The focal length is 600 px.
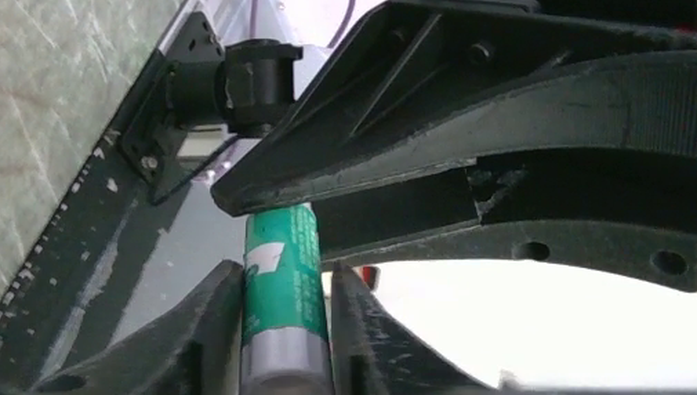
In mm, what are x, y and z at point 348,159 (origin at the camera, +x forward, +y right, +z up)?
(151, 0, 9)

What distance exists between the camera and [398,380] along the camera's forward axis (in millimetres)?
78

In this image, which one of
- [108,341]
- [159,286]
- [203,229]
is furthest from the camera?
[203,229]

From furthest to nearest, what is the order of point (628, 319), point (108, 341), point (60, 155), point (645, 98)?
point (628, 319) → point (108, 341) → point (60, 155) → point (645, 98)

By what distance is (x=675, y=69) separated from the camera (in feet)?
0.394

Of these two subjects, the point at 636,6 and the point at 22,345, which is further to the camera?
the point at 22,345

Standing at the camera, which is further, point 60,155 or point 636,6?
point 60,155

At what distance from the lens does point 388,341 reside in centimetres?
9.3

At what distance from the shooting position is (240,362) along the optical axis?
4.79 inches

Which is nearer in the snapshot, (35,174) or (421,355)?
(421,355)

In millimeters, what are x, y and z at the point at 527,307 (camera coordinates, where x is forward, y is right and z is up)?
(1881, 554, -341)

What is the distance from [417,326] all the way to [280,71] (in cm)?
174.2

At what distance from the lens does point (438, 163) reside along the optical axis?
150 mm

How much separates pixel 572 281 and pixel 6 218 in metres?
1.576

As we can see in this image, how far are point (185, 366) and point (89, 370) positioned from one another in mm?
13

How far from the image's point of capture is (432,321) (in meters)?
2.078

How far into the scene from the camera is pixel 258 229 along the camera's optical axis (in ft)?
0.487

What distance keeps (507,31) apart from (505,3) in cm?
1.1

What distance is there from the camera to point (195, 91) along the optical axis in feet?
1.840

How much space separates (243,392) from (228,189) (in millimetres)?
60

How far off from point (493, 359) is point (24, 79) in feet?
6.839

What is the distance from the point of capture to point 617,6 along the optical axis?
148 mm

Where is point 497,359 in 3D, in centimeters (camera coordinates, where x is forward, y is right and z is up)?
(223.0, 54.7, -60.0)
